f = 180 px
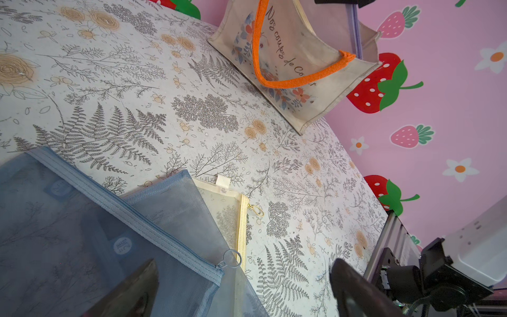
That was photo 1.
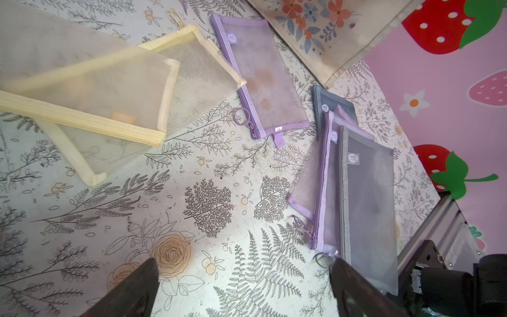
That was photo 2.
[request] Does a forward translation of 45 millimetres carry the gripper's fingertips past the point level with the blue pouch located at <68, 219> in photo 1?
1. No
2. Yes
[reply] 1. No
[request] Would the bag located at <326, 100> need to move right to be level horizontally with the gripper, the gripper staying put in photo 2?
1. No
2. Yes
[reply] 1. No
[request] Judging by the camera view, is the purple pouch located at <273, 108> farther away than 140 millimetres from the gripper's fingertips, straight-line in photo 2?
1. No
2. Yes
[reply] 2. Yes
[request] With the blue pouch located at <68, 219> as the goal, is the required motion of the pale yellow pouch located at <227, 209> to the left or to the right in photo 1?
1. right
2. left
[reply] 2. left
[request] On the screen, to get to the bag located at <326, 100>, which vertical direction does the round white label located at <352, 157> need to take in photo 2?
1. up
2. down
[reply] 1. up
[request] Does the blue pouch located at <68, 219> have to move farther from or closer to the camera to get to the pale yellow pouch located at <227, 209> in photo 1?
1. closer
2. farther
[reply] 2. farther
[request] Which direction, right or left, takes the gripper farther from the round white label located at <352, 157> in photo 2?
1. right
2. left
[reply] 2. left
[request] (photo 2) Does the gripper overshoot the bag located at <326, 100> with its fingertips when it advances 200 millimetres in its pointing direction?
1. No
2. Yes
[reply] 1. No
